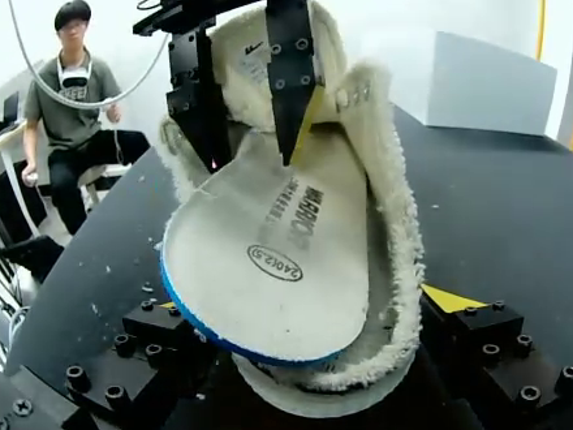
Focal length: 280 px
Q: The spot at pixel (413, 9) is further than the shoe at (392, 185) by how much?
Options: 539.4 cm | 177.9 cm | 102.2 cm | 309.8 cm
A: 102.2 cm
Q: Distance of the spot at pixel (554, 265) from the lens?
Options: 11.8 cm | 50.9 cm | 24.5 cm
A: 11.8 cm
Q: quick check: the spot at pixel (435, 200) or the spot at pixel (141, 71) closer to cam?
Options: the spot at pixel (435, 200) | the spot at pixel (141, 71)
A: the spot at pixel (435, 200)
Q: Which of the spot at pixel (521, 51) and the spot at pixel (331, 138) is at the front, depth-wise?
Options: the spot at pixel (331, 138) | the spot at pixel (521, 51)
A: the spot at pixel (331, 138)
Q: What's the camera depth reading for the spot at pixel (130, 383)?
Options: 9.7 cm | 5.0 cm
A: 5.0 cm
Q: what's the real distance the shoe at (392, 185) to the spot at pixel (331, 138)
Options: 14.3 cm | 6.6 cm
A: 6.6 cm
